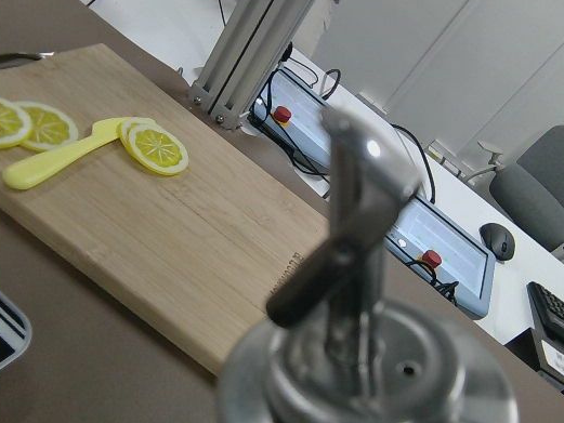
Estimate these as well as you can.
(1) Distance from camera to point column 103, row 289: does it exceed 90 centimetres? Answer yes or no.
Solution: no
(2) the depth at point column 374, row 366 in cm?
Solution: 16.6
(3) Which is farther out, point column 276, row 156 or point column 444, row 364?
Solution: point column 276, row 156
(4) Along the viewing direction, how far away is point column 546, row 268 in cm?
Solution: 111.9
(5) What distance separates point column 361, row 141 from the camera in cm?
Solution: 14.7
(6) Any idea how far point column 374, row 366 is from point column 361, row 141 in cm?
Solution: 7.5
